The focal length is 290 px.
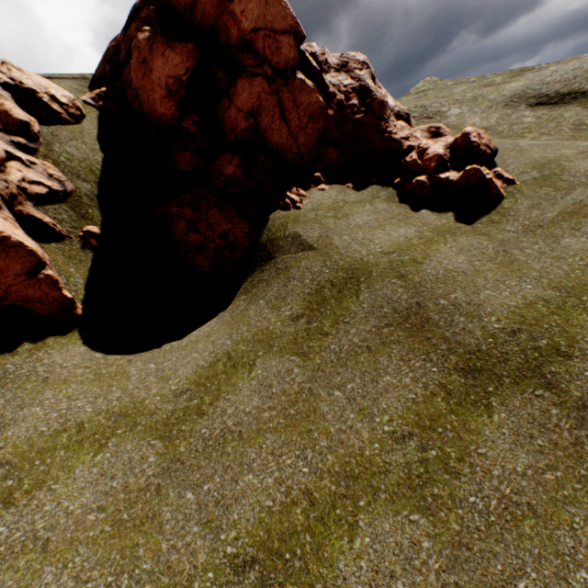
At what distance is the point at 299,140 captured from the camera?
11086 millimetres

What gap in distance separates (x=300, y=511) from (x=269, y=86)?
11578 millimetres

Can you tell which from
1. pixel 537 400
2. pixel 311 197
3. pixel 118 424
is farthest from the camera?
pixel 311 197

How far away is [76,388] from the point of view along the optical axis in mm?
6320

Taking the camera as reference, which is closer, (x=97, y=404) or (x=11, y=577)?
(x=11, y=577)

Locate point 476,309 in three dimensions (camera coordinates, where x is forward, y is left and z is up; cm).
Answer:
(611, -379, -32)

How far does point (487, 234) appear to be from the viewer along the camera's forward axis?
7969 millimetres

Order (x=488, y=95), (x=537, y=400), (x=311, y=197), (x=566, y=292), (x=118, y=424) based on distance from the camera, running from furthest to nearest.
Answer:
1. (x=488, y=95)
2. (x=311, y=197)
3. (x=566, y=292)
4. (x=118, y=424)
5. (x=537, y=400)

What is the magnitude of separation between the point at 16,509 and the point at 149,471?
6.38ft

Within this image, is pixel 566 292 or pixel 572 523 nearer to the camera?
pixel 572 523

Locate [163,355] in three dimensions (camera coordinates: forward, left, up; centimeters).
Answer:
(739, 329, -154)

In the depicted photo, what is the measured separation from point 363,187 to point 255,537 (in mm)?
10718

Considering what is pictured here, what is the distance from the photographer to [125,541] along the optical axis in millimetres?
4324

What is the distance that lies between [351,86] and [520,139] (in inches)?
676

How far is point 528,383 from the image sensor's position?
5152 millimetres

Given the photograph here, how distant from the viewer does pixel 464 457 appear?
4.63 meters

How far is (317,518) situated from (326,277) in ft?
16.1

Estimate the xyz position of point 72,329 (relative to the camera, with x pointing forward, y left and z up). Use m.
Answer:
(7.48, 5.65, -0.90)

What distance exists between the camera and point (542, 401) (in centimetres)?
496

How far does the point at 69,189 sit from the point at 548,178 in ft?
47.8

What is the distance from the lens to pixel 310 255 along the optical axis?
8.06m

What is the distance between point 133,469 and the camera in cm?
504

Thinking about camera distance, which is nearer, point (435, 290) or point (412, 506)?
point (412, 506)
